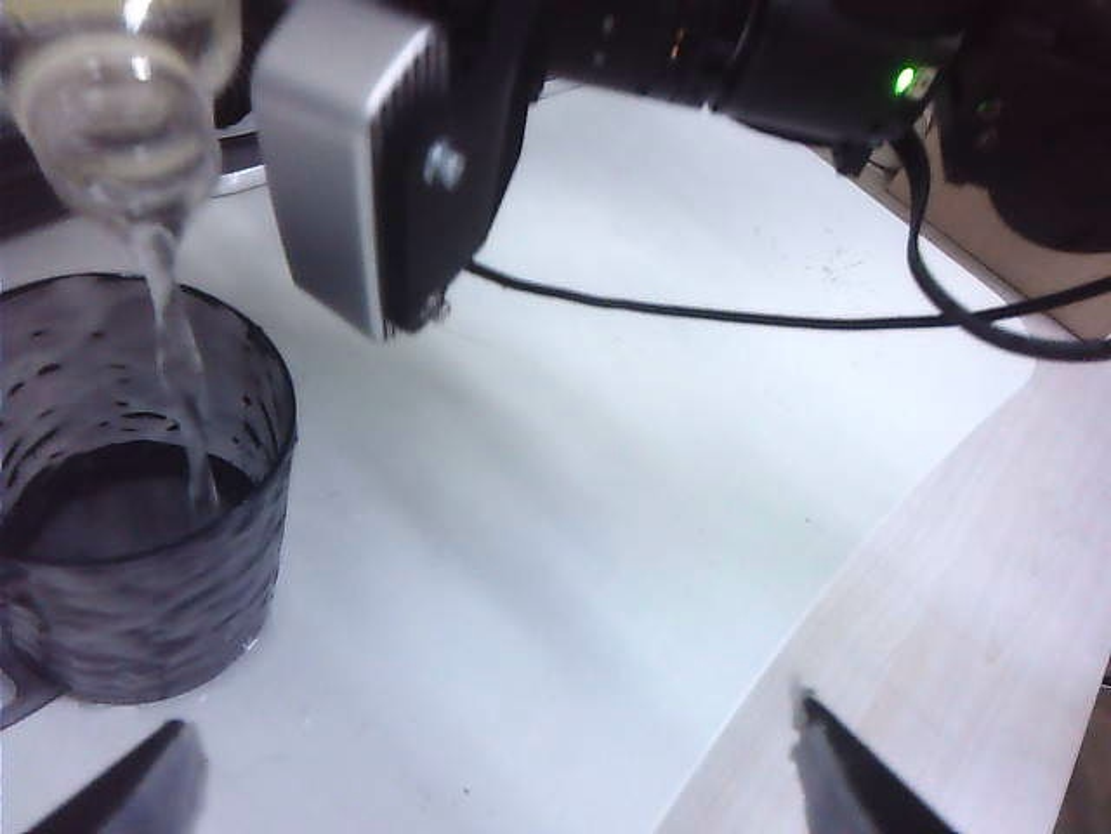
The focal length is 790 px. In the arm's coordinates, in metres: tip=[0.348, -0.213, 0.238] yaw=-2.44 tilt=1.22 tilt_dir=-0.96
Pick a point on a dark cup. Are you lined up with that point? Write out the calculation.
Dark cup: pixel (122, 626)
Spot straight below the gripper: below the picture
Error right in the picture ≈ -0.073 m
Error up in the picture ≈ 0.049 m
Picture right, in the arm's axes = (cos(yaw), sin(yaw)) = (cos(-2.44), sin(-2.44)) = (-0.764, -0.645)
Picture up, in the arm's axes = (-sin(yaw), cos(yaw)) = (0.645, -0.764)
Move = error right × picture right + error up × picture up = -0.073 × (-0.764, -0.645) + 0.049 × (0.645, -0.764) = (0.087, 0.010) m
Target = tip + move = (0.348, -0.213) + (0.087, 0.010) = (0.435, -0.203) m
Distance to move = √(0.087² + 0.010²) = 0.088 m
Lined up (within 0.02 m)? 0.088 ≥ 0.02, so no
